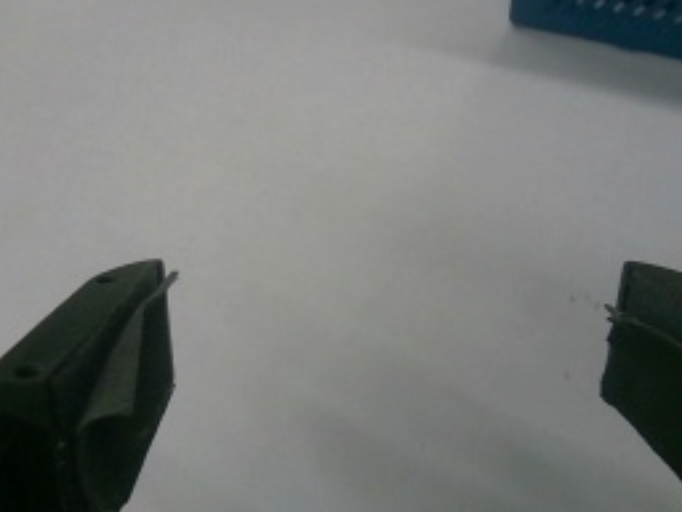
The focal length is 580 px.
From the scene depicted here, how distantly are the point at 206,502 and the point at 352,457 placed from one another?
1.32 inches

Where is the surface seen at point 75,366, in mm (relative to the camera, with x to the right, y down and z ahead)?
(-30, 12, 65)

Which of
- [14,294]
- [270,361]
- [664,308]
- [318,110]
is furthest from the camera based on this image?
[318,110]

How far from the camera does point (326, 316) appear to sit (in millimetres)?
152

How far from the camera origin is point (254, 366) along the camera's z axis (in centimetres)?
14.5

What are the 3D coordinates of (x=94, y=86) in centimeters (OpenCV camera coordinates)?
(-10.2, -7.0, 23.6)

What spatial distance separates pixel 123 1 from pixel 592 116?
8.83 inches

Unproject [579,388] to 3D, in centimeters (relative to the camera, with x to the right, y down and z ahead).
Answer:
(5.4, 3.0, 13.1)

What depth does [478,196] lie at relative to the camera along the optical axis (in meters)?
0.169

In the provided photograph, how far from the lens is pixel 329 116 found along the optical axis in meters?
0.201

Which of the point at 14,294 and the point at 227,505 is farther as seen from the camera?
the point at 14,294

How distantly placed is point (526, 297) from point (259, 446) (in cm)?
7.5

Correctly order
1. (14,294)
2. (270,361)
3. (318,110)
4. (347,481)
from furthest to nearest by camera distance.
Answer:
(318,110) → (14,294) → (270,361) → (347,481)

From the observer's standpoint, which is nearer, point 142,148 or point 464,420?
point 464,420

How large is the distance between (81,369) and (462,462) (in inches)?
3.42

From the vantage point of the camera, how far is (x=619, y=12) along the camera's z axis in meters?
0.192

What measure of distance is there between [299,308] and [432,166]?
0.062 metres

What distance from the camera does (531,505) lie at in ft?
0.386

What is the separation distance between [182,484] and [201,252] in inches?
2.63

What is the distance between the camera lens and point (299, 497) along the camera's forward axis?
12.5 cm

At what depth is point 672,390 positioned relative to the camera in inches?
3.09

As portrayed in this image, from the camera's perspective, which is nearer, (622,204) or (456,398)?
(456,398)

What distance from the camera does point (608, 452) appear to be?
0.401 ft
